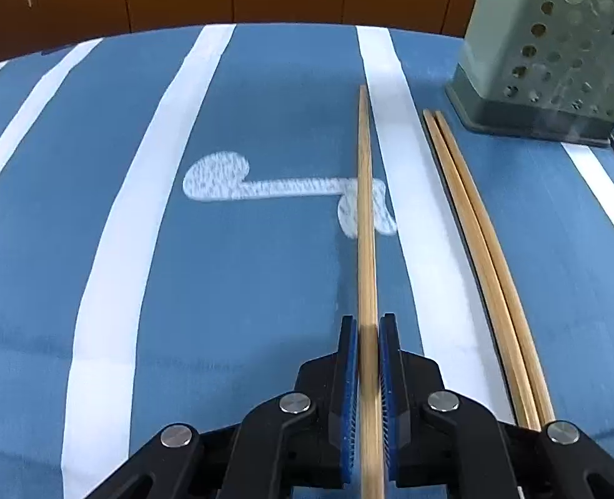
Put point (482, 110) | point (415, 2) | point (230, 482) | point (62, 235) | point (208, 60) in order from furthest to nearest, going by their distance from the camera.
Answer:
point (415, 2) → point (208, 60) → point (482, 110) → point (62, 235) → point (230, 482)

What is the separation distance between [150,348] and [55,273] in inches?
2.39

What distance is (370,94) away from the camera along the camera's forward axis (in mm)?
223

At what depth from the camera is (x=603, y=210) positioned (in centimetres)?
17.2

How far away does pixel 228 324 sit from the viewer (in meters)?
0.133

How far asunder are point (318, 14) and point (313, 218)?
1.239 m

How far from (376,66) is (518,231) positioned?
0.156m

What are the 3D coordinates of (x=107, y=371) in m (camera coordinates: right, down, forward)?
(-0.072, 0.043, 0.120)

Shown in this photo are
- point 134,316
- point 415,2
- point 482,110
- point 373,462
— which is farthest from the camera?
point 415,2

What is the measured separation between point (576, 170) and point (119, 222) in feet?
0.833

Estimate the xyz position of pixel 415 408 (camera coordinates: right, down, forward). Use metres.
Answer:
(0.023, 0.036, 0.079)

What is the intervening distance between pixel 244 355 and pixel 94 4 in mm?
1408

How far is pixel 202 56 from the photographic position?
0.816 feet

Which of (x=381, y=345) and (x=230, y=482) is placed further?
(x=381, y=345)

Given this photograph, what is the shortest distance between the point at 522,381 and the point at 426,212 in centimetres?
8.5

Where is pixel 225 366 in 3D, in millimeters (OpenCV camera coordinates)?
(-28, 39, 124)

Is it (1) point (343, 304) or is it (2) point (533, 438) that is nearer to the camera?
(2) point (533, 438)

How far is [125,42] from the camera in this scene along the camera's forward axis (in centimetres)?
26.8

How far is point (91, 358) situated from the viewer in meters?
0.122

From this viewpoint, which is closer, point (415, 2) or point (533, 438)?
point (533, 438)

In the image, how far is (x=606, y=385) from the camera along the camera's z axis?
11.4 cm

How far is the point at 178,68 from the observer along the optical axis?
0.783 ft

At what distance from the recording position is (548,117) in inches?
7.68
